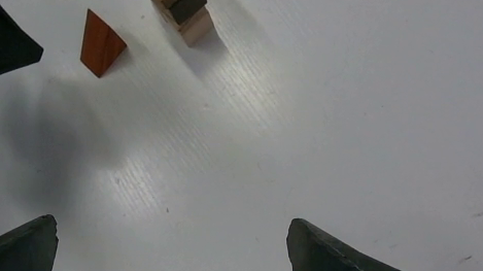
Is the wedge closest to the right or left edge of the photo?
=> left
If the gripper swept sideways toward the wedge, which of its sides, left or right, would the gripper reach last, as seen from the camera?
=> left
